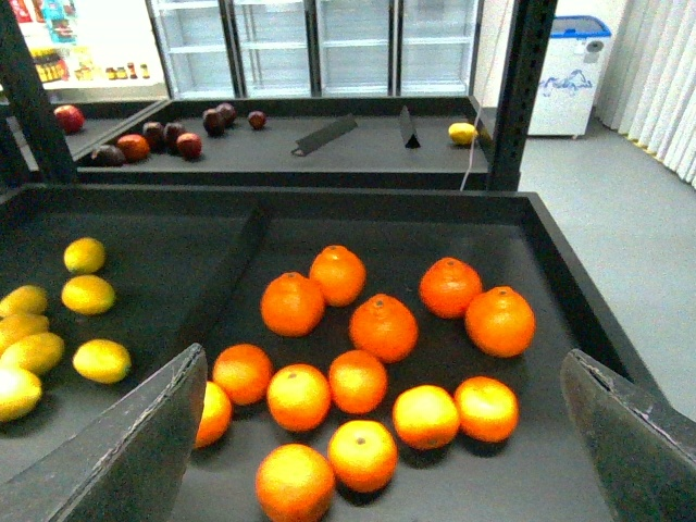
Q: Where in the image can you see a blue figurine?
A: This photo doesn't show any blue figurine.
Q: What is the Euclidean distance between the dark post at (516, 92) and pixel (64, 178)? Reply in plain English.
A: They're about 111.5 cm apart.
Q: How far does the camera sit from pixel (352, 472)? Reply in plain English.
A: Pixel (352, 472) sits about 44.4 cm away.
